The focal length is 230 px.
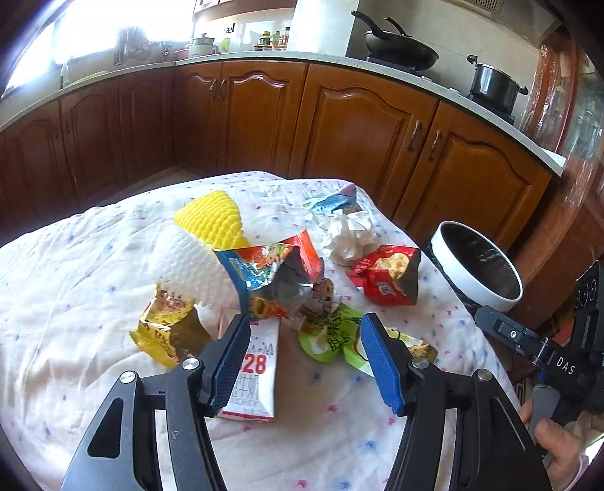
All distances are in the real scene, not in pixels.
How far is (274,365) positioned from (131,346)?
146mm

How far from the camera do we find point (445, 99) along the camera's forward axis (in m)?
0.489

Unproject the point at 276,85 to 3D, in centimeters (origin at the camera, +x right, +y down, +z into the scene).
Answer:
(-11.1, -67.2, 73.9)

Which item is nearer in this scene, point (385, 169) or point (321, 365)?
point (321, 365)

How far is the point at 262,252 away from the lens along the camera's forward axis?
0.190 m

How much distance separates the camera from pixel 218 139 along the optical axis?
3.424 feet

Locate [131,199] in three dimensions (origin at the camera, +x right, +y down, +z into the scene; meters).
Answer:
(-0.311, -0.106, 0.333)

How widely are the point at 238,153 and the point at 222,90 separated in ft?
1.120

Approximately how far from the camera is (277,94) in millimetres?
762

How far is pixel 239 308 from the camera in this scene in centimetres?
18.6

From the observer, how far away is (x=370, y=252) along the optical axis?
0.865 ft

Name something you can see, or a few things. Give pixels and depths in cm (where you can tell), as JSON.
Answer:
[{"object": "yellow foam net", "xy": [211, 219]}, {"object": "cloth", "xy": [76, 302]}, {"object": "yellow wrapper", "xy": [162, 329], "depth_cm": 14.4}, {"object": "white paper towel", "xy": [185, 261], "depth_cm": 16.4}, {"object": "white carton", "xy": [253, 363], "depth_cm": 16.8}, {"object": "bin", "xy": [446, 242]}]

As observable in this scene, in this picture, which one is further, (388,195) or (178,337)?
(388,195)

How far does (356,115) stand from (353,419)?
809mm

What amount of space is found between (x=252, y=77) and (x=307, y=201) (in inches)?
30.60

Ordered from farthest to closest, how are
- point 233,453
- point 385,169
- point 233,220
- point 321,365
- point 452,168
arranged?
point 385,169 → point 452,168 → point 233,220 → point 321,365 → point 233,453

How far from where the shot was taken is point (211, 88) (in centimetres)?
87.5

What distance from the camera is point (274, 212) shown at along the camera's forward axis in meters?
0.360
